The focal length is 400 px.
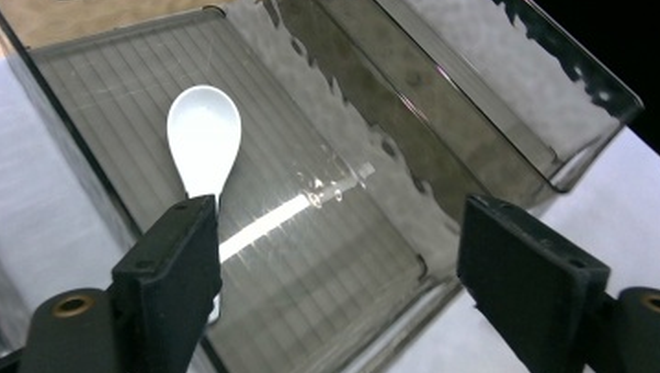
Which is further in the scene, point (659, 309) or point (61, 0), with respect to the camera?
point (61, 0)

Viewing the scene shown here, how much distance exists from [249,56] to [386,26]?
0.105m

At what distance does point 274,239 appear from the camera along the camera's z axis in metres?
0.233

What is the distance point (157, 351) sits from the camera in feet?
0.213

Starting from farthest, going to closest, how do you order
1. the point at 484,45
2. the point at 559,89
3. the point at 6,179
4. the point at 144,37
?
the point at 484,45, the point at 559,89, the point at 144,37, the point at 6,179

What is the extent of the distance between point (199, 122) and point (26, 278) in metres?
0.117

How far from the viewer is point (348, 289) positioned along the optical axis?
235mm

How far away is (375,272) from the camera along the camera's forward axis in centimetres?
24.7

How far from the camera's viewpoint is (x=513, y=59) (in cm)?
35.7

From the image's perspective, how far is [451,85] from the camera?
24.2cm

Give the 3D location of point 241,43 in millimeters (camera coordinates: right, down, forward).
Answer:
(-67, -108, 299)

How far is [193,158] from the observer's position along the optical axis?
0.736ft

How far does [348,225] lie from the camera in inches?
10.08

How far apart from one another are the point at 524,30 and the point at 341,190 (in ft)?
0.714

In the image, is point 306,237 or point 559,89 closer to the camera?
point 306,237

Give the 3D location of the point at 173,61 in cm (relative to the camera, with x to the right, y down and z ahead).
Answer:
(-10.8, -8.6, 27.0)

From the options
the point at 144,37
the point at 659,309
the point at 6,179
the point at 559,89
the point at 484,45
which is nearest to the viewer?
the point at 659,309

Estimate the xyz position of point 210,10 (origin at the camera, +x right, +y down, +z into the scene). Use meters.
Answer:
(-0.091, -0.134, 0.299)

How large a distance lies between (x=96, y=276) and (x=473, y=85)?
33.9 centimetres

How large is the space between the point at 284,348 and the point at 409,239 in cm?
10.8

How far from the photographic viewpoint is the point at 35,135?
8.40 inches

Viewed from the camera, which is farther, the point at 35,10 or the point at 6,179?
the point at 35,10

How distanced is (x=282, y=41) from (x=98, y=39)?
12.1cm
